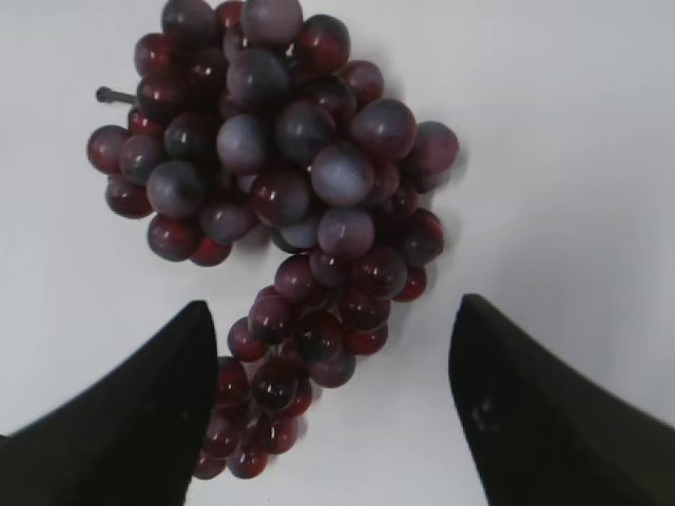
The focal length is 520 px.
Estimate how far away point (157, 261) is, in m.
0.23
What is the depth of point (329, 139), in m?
0.15
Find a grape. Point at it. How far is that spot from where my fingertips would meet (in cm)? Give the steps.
Where the fingertips would meet: at (334, 342), depth ≈ 12.1 cm
Grape: at (284, 200), depth ≈ 15.3 cm
Ahead = object depth - fingertip depth = 15.3 - 12.1 = 3.2 cm
Right of the fingertips ≈ -1.5 cm
Down from the fingertips ≈ -3.5 cm
Distance = √(ahead² + right² + down²) = √(3.2² + (-1.5)² + (-3.5)²) = 5.0 cm
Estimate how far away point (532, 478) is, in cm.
7.9
